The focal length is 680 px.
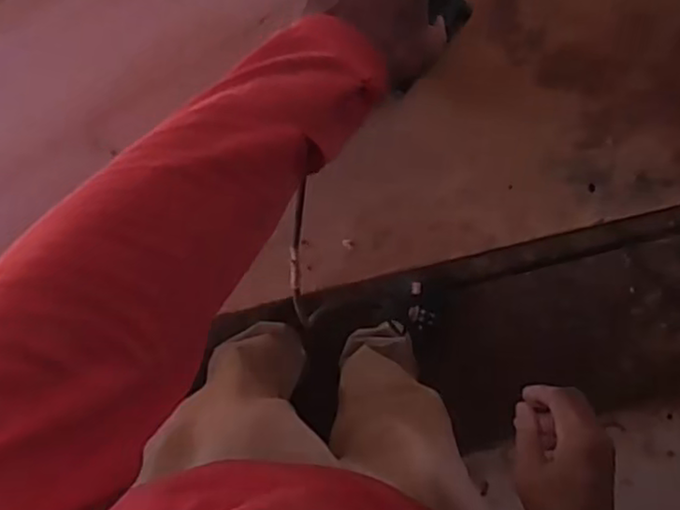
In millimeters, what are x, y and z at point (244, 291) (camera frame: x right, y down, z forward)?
(-84, 32, 632)

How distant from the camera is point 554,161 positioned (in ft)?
2.018

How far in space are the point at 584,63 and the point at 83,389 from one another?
0.534 meters

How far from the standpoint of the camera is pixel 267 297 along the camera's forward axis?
2.055 feet

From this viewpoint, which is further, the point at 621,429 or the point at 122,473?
the point at 621,429

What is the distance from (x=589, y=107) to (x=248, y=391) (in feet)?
1.629

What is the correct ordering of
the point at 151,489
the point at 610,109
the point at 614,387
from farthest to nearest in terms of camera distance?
the point at 614,387 → the point at 610,109 → the point at 151,489

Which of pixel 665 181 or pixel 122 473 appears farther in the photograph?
pixel 665 181

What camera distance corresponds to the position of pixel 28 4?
22.89 inches

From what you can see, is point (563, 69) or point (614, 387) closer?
point (563, 69)

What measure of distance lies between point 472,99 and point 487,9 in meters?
0.080

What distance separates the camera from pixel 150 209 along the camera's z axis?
288 mm

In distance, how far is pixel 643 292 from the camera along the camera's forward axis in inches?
56.78

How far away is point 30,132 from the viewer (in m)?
0.597

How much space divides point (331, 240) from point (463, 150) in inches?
5.76

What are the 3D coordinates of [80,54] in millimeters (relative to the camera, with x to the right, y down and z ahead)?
(-216, -171, 589)

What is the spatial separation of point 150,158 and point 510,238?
39.1 centimetres

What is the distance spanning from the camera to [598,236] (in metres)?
1.411

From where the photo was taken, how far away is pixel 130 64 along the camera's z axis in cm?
58.9

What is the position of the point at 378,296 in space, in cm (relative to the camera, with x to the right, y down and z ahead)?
(8.0, 7.7, 130.7)

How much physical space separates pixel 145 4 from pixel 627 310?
123.0 centimetres

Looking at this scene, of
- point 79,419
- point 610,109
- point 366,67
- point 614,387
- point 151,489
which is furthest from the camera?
point 614,387

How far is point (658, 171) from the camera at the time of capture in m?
0.616
